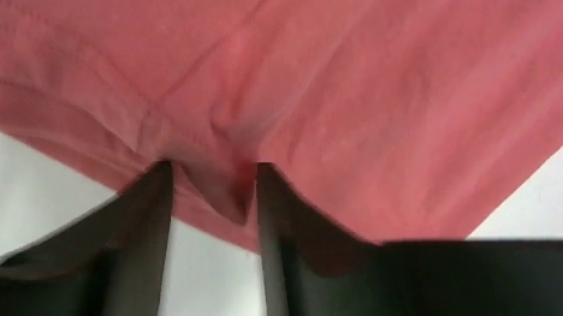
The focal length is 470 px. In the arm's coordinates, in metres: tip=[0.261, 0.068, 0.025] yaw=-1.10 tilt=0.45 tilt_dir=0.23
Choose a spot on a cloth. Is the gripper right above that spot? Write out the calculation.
Cloth: at (366, 11)
Going straight down, the gripper lands at: (212, 169)
Error right in the picture ≈ 0.052 m
Error up in the picture ≈ 0.047 m
Picture right, in the arm's axes = (cos(yaw), sin(yaw)) = (cos(-1.10), sin(-1.10)) = (0.454, -0.891)
Picture up, in the arm's axes = (-sin(yaw), cos(yaw)) = (0.891, 0.454)
Move = error right * picture right + error up * picture up = 0.052 * (0.454, -0.891) + 0.047 * (0.891, 0.454) = (0.065, -0.025) m
Goal = tip + move = (0.261, 0.068) + (0.065, -0.025) = (0.326, 0.043) m
Length of the move = sqrt(0.065^2 + (-0.025)^2) = 0.070 m
Lined up (within 0.02 m)? 0.070 >= 0.02, so no
